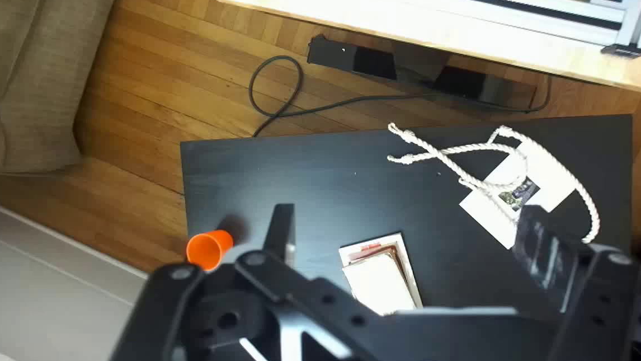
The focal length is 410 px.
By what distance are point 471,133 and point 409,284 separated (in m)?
0.327

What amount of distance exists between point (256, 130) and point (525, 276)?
0.940m

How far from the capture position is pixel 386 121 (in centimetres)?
131.0

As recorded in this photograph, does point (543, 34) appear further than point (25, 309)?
No

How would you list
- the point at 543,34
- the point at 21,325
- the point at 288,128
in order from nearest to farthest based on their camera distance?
the point at 543,34
the point at 21,325
the point at 288,128

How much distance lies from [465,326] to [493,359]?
1.1 centimetres

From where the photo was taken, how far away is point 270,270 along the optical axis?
0.366 ft

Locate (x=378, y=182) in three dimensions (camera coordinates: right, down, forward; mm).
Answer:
(118, 3, 835)

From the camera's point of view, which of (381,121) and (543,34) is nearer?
(543,34)

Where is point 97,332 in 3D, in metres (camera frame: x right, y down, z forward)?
(-0.609, 0.415, 1.131)

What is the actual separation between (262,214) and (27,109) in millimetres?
939

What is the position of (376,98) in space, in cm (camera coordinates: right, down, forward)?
(17.8, -26.1, 130.9)

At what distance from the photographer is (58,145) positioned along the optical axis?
1.446 metres

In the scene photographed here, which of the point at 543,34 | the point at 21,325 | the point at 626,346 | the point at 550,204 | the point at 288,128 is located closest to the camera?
the point at 626,346

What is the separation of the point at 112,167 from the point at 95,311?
1.818ft

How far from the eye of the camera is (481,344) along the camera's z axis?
0.087 m

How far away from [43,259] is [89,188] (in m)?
0.301

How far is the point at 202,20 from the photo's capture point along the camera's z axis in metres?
1.399

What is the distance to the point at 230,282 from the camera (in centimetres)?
11.3

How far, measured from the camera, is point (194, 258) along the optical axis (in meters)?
0.870

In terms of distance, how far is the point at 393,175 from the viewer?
0.827 meters

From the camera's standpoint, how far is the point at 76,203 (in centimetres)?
158.2

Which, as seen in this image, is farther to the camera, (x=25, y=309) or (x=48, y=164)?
(x=48, y=164)
